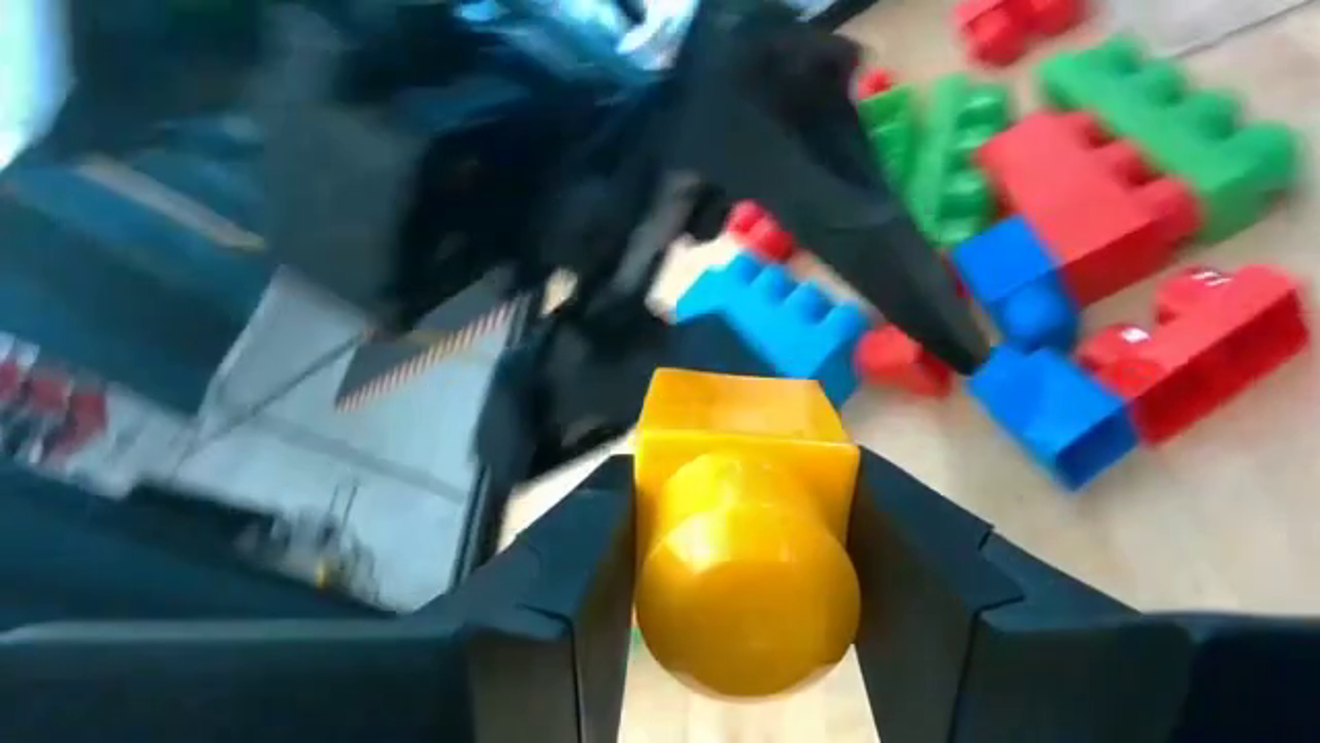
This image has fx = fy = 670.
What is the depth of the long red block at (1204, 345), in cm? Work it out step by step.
Real size ~ 4.4 cm
Edges: (1164, 288), (1237, 393)
Size in pixels = sqrt((1237 - 1164)**2 + (393 - 288)**2) = 128 px
Distance = focal length * real size / size in pixels = 670 * 4.4 / 128 = 23.0 cm
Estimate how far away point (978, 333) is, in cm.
13.1
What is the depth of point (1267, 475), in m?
0.221
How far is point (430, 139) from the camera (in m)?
0.120
